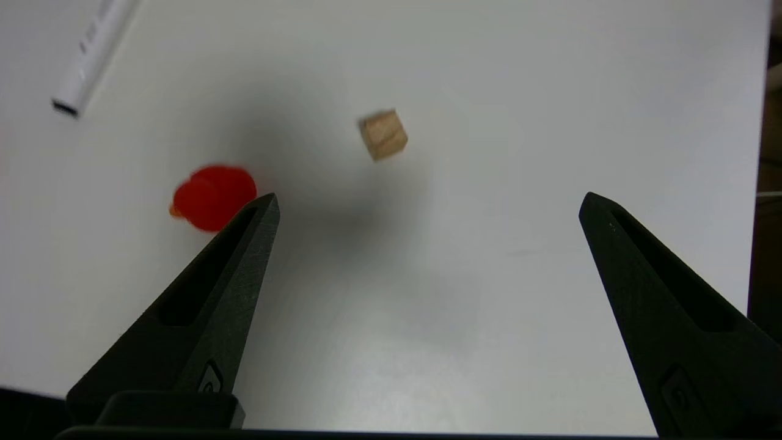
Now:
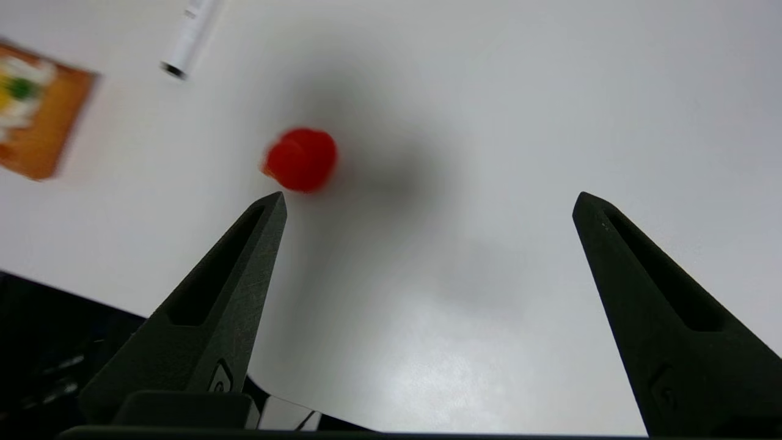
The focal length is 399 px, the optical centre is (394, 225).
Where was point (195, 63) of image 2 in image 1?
[93, 99]
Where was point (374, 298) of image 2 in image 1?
[307, 342]
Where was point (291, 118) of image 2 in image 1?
[205, 155]
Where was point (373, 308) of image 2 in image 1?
[306, 354]
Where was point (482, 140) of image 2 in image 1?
[411, 169]
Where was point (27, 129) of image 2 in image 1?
out of view
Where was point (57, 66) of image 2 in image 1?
out of view
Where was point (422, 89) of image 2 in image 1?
[346, 119]
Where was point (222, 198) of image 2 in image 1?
[131, 247]
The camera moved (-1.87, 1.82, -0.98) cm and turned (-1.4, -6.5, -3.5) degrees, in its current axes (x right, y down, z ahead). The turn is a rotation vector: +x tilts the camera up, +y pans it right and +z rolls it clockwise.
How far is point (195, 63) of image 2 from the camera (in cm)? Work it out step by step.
Same point in image 1: (93, 99)
Lens distortion: small
Corrected for the turn = (93, 99) rotated by (1.4, 6.5, 3.5) degrees = (164, 82)
Parallax in x = 164 - 195 = -31 px
Pixels from centre = 164 - 394 = -230 px
Depth = (focal length × move right - pixels from centre × move ahead) / parallax = (399 × (-1.87) - (-230) × (-0.98)) / (-31) = (-746.13 - 225.4) / (-31) = -971.53 / (-31) = 31.3 cm
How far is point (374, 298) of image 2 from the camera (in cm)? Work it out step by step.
Same point in image 1: (307, 342)
Lens distortion: small
Corrected for the turn = (307, 342) rotated by (1.4, 6.5, 3.5) degrees = (347, 325)
Parallax in x = 347 - 374 = -27 px
Pixels from centre = 347 - 394 = -47 px
Depth = (focal length × move right - pixels from centre × move ahead) / parallax = (399 × (-1.87) - (-47) × (-0.98)) / (-27) = (-746.13 - 46.06) / (-27) = -792.19 / (-27) = 29.3 cm
